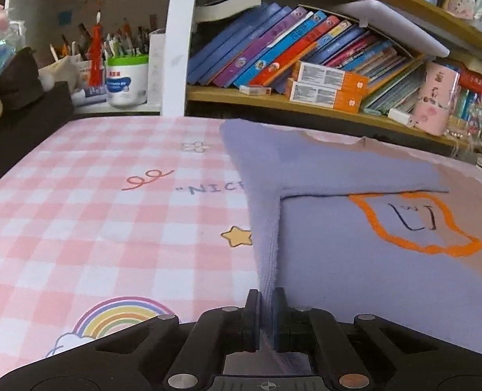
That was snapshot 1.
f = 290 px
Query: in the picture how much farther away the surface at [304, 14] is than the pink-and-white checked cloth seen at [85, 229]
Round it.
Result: 11 inches.
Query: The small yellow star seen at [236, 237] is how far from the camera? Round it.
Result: 9 inches.
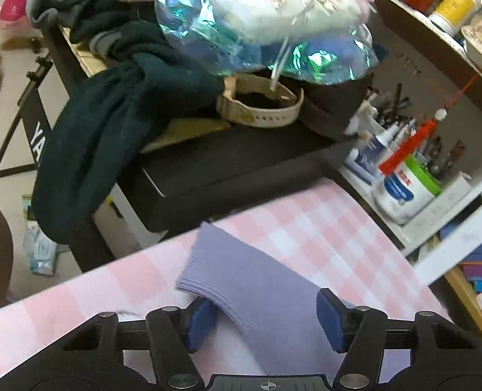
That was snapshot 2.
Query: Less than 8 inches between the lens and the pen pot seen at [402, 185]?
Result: No.
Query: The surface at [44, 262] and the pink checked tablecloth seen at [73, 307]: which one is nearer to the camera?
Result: The pink checked tablecloth seen at [73, 307].
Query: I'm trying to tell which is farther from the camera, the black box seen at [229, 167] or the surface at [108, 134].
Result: The black box seen at [229, 167].
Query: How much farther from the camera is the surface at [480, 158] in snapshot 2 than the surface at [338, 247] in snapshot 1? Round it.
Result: 9 inches.
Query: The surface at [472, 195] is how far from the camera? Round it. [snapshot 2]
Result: 14 inches.
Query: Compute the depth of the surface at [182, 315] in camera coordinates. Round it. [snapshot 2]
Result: 4 inches.
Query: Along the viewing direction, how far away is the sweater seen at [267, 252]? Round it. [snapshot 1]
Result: 8 inches.
